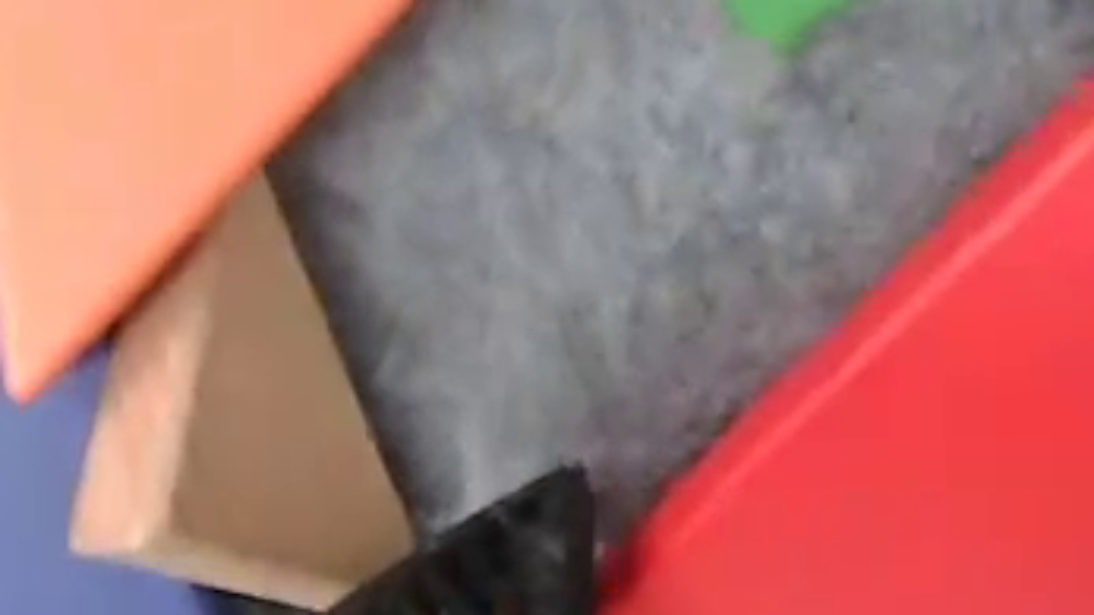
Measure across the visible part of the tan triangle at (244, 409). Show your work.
Physical size ≈ 2.2 cm
Edge pixels: (82, 475), (345, 369)
Apparent size = √((345 − 82)² + (475 − 369)²) = 284 px
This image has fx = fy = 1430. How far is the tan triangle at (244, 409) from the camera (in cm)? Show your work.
Distance from the camera = focal length × physical size / apparent size = 1430 × 2.2 / 284 = 11.1 cm
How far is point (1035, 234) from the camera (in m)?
0.109
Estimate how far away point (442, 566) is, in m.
0.108
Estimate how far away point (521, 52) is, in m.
0.113
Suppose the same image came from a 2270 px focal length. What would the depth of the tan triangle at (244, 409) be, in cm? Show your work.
Distance from the camera = focal length × physical size / apparent size = 2270 × 2.2 / 284 = 17.6 cm
